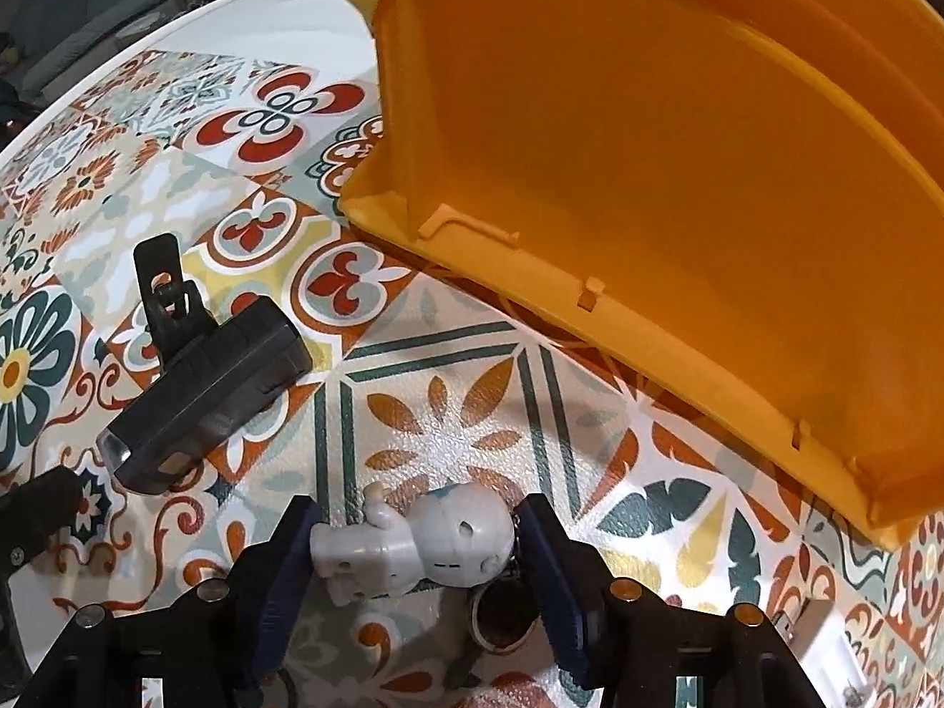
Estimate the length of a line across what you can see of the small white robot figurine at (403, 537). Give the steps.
Physical span ~ 4.9 cm
Endpoints: (310, 550), (512, 522)
Span in pixels = sqrt((512 - 310)**2 + (550 - 522)**2) = 204 px
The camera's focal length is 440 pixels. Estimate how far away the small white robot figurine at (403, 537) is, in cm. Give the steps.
Depth = focal length * physical span / span in pixels = 440 * 4.9 / 204 = 10.6 cm
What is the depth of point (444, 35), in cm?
7.5
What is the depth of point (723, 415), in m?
0.119
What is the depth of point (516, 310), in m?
0.151
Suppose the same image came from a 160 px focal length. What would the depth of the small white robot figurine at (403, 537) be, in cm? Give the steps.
Depth = focal length * physical span / span in pixels = 160 * 4.9 / 204 = 3.8 cm
